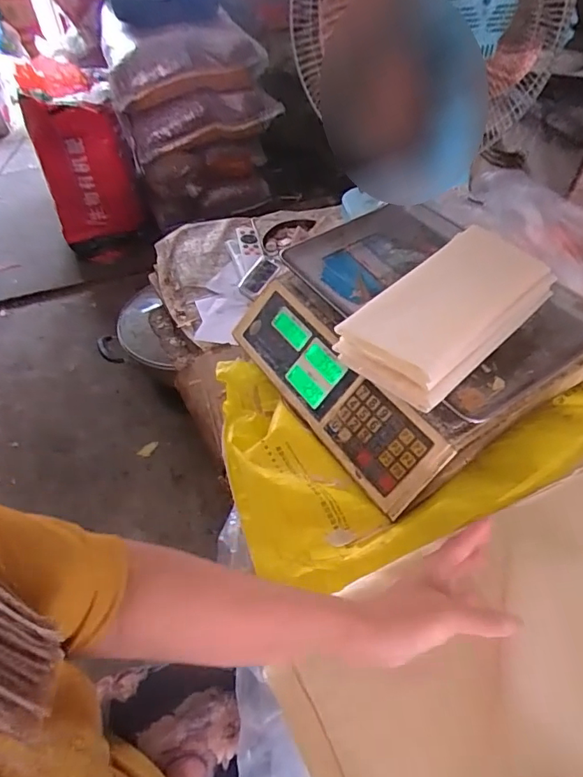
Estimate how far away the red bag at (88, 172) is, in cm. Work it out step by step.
Edges: (21, 94), (74, 248)
Physical size ≈ 49.0 cm
Apparent size = √((74 − 21)² + (248 − 94)²) = 163 px
Focal length ≈ 500 px
Distance = focal length × physical size / apparent size = 500 × 49.0 / 163 = 150.3 cm
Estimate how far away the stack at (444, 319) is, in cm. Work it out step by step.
Edges: (373, 383), (517, 247)
Physical size ≈ 21.0 cm
Apparent size = √((517 − 373)² + (383 − 247)²) = 198 px
Distance = focal length × physical size / apparent size = 500 × 21.0 / 198 = 53.0 cm
